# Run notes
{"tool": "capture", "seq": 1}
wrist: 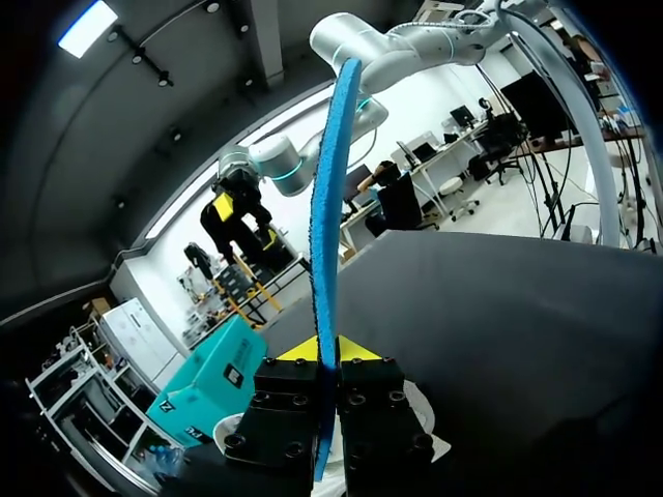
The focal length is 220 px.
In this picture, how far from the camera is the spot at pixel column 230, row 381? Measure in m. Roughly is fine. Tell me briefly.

That's 0.4 metres.

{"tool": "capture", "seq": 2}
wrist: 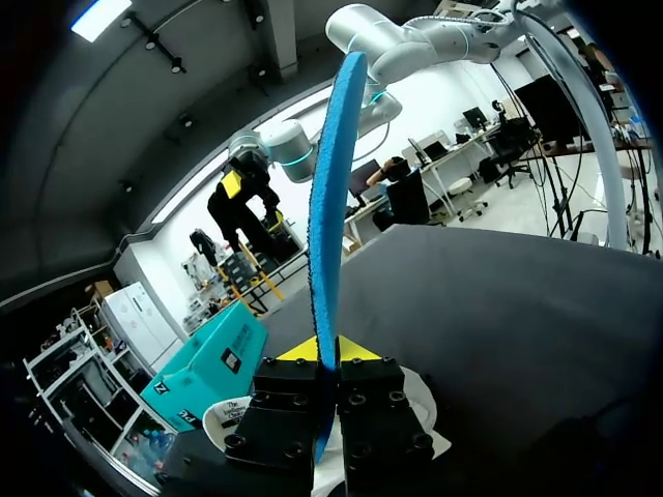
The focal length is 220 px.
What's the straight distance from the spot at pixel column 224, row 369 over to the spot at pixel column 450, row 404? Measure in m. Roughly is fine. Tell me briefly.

It comes to 0.5 metres.

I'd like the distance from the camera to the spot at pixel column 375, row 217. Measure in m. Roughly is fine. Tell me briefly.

2.6 metres or so.

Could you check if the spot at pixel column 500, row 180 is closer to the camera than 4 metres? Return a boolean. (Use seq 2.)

True

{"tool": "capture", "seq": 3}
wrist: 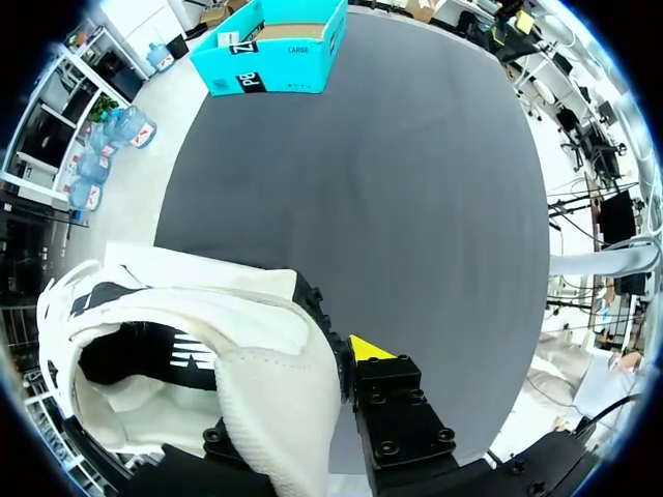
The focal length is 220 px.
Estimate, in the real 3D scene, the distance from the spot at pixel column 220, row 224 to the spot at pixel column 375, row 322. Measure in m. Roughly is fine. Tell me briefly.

Just about 0.3 metres.

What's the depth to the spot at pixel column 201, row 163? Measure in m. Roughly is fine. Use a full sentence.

The spot at pixel column 201, row 163 sits about 0.4 metres away.

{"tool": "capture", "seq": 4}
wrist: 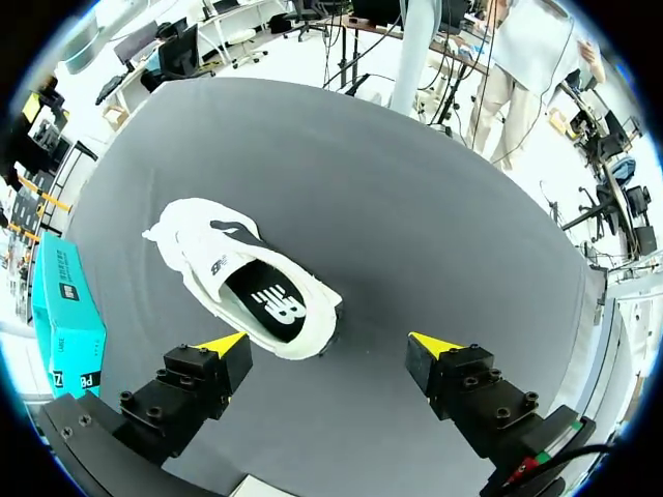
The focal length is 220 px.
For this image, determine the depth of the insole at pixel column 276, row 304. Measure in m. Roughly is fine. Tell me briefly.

Depth: 0.2 metres.

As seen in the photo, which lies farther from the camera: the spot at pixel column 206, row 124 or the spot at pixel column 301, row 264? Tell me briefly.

The spot at pixel column 206, row 124, by depth.

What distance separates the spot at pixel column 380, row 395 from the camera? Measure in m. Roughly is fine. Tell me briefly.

Looks like 0.2 metres.

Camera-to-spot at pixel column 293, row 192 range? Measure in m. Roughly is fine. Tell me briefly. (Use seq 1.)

I'd say 0.6 metres.

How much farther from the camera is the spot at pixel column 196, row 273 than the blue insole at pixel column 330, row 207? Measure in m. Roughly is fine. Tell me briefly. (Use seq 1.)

Around 3.0 metres deeper.

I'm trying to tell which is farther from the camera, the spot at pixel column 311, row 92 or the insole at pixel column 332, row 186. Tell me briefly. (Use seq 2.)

The spot at pixel column 311, row 92, I'd say.

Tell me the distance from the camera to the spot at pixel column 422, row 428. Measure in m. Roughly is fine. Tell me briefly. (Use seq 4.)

It's roughly 0.2 metres from the lens.

